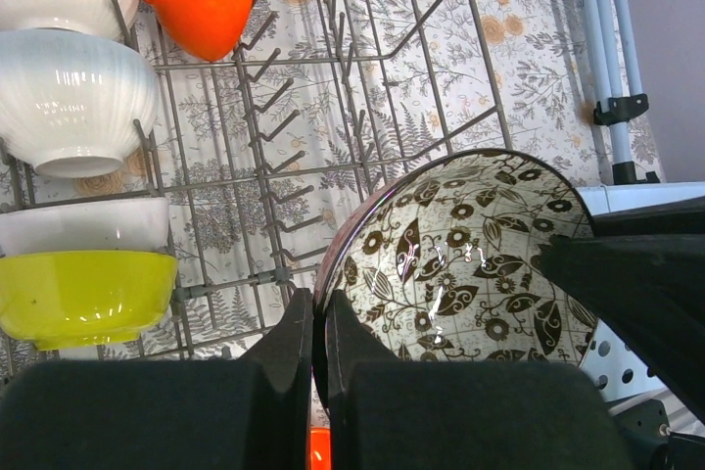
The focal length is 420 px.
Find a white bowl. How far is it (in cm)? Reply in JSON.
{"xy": [56, 88], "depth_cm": 24.1}
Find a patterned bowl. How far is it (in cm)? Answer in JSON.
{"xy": [431, 261], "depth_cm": 18.8}
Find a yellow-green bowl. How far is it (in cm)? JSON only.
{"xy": [73, 298], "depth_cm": 23.5}
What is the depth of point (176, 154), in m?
0.391
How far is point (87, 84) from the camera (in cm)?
24.7
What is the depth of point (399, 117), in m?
0.477
